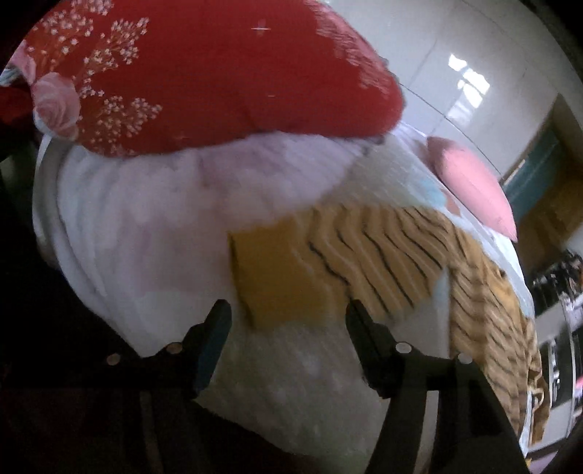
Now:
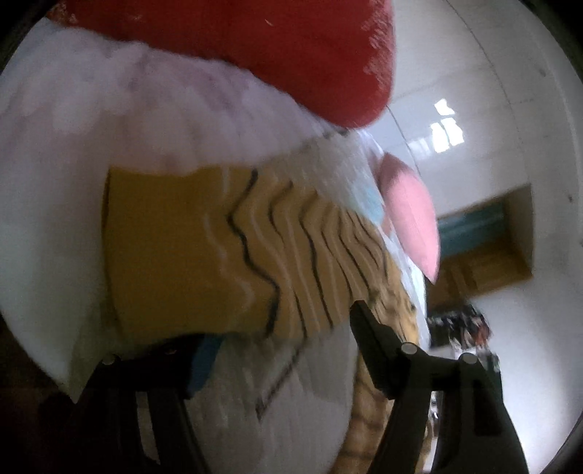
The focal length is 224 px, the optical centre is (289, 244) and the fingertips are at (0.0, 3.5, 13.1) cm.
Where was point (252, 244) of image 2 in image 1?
[330, 259]
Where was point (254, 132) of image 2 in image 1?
[306, 179]
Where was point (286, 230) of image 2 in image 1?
[354, 242]
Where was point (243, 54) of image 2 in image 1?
[267, 122]
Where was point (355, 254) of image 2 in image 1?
[421, 242]
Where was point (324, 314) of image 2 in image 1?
[403, 297]
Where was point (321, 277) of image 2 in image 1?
[394, 269]
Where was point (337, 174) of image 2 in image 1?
[387, 181]
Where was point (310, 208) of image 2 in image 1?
[369, 220]
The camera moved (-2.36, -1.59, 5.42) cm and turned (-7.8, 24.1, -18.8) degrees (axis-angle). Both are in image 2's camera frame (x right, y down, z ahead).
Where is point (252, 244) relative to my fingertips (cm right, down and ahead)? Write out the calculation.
Match in image 1: (330, 259)
Lens distortion: small
With the camera's turn undone = (330, 259) rotated by (7.8, -24.1, 18.8) degrees = (234, 225)
Disparity in y = 225 - 244 = -19 px
Pixels from centre = 225 - 244 = -19 px
Depth = (focal length × move down - pixels from centre × move ahead) / disparity = (224 × (-1.59) - (-19) × 5.42) / (-19) = (-356.16 - (-102.98)) / (-19) = -253.18 / (-19) = 13.3 cm
Right of the camera = (x - centre x) × depth / focal length = (252 - 289) × 13.3 / 224 = -2.2 cm
Down from the camera = (y - centre y) × depth / focal length = (244 - 244) × 13.3 / 224 = 0.0 cm
From the fingertips = (right, down, depth) - fingertips = (-2.2, 0.0, 13.3) - (0.0, 3.5, 13.1) = (-2.2, -3.5, 0.2) cm
If I closed now, would that point be between the fingertips? no
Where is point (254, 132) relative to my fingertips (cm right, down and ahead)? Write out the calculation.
Match in image 1: (306, 179)
Lens distortion: too large to triangulate
Depth by eye ≈ 18.1 cm
Right of the camera ≈ -3.1 cm
Down from the camera ≈ -10.0 cm
From the fingertips = (right, down, depth) - fingertips = (-3.1, -10.0, 18.1) - (0.0, 3.5, 13.1) = (-3.1, -13.5, 5.0) cm
If I closed now, would that point be between the fingertips? no
